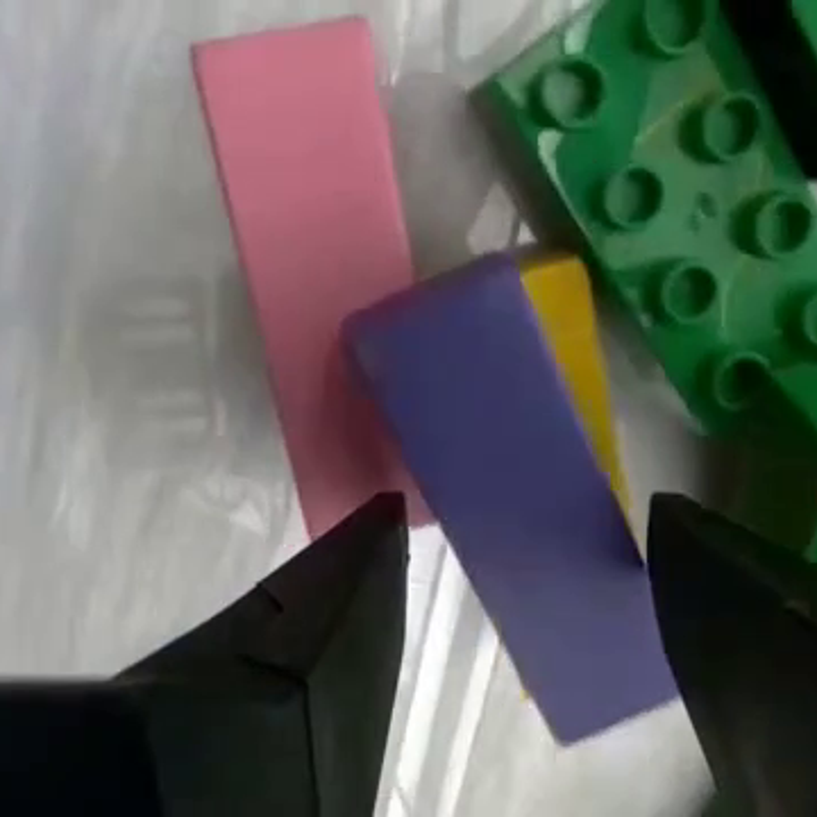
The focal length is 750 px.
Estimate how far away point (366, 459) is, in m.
0.116
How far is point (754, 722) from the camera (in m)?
0.076
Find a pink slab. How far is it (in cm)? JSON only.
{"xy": [289, 80], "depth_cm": 10.0}
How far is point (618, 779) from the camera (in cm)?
15.8
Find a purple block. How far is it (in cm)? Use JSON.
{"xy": [450, 348], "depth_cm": 9.8}
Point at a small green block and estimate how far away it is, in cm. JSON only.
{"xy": [625, 112], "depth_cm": 10.1}
